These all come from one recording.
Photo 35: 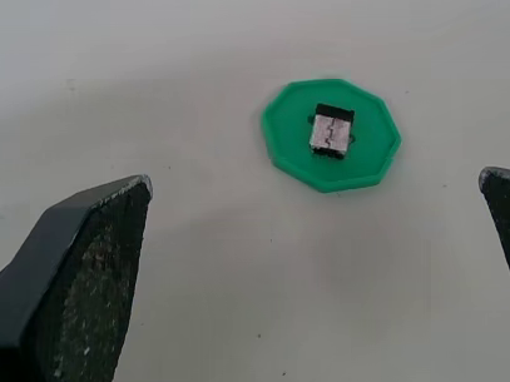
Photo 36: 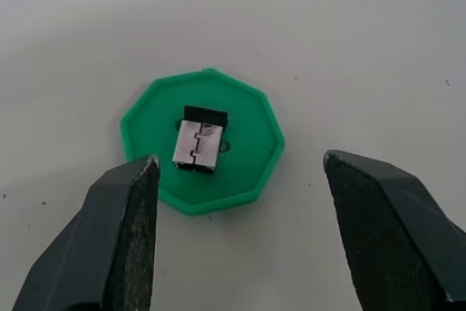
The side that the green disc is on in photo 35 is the right.
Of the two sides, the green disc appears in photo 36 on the left.
